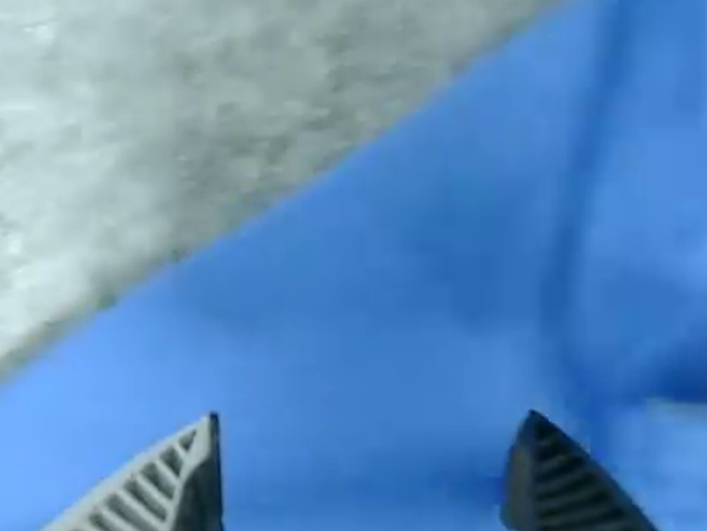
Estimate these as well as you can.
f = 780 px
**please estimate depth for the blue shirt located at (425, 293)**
16.2 cm

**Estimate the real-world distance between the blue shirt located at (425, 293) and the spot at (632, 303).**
4.0 cm

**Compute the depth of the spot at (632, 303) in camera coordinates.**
16.1 cm

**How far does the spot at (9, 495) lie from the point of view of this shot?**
15.7 cm

